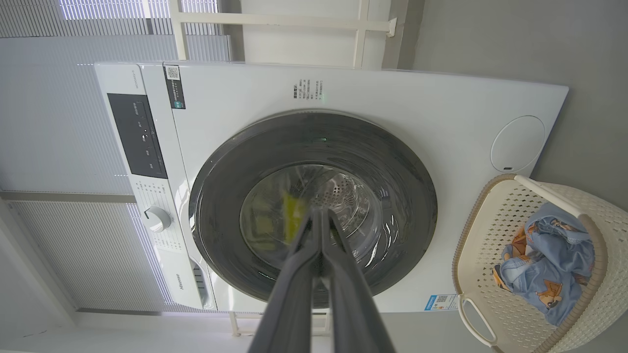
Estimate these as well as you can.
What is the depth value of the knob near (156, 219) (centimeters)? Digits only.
50.9
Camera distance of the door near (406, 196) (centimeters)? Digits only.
41.8
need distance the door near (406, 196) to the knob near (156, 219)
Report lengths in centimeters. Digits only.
51.2
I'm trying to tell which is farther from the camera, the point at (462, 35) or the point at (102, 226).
point at (102, 226)
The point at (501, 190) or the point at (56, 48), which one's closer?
point at (501, 190)
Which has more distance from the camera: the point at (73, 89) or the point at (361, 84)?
point at (73, 89)
